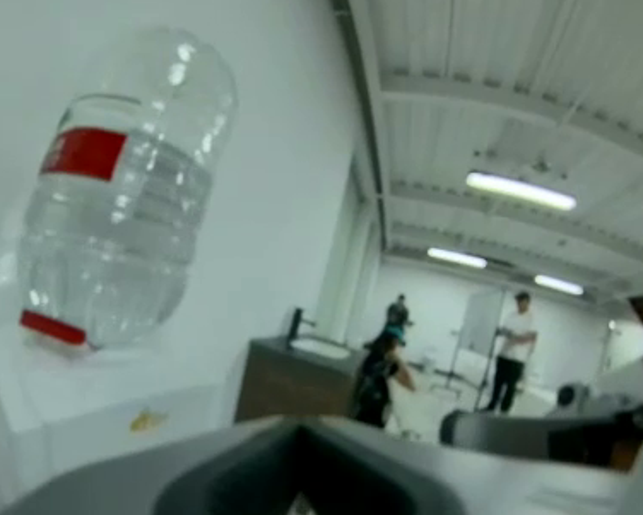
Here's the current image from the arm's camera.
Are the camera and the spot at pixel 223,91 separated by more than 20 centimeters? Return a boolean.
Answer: True
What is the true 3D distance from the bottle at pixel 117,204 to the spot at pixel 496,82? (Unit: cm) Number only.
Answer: 257.4
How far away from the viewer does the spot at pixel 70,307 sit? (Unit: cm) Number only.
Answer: 20.7
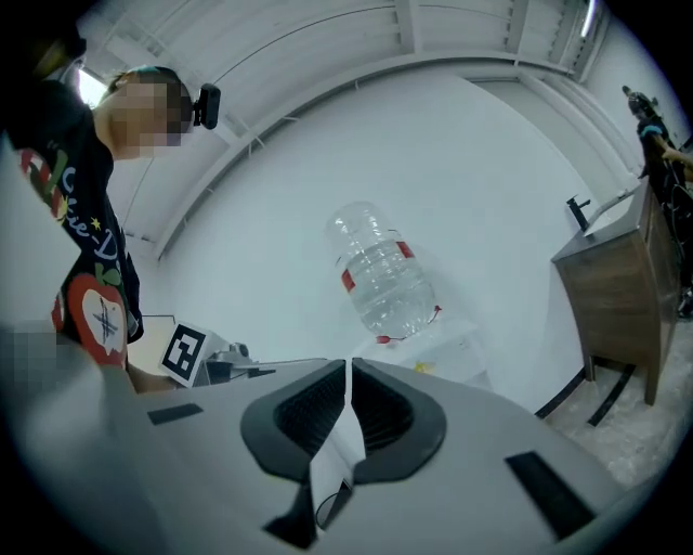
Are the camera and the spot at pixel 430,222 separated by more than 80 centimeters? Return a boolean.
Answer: False
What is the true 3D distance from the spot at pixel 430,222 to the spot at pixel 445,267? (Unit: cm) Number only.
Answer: 14.8
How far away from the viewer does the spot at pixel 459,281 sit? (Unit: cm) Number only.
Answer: 41.4
